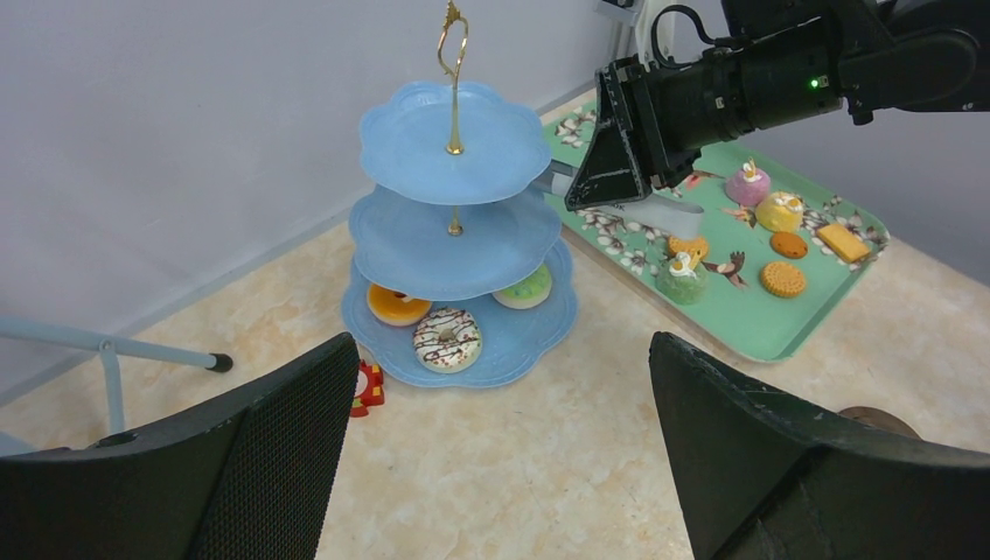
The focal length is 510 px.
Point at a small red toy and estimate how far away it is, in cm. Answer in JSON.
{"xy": [369, 393], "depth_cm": 48.7}
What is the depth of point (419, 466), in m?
0.46
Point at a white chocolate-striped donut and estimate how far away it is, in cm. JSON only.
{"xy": [448, 335], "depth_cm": 50.7}
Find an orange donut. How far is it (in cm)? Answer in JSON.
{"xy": [401, 309], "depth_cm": 52.4}
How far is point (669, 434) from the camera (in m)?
0.13
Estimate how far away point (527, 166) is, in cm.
40.7
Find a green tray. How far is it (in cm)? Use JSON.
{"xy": [761, 323], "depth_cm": 55.4}
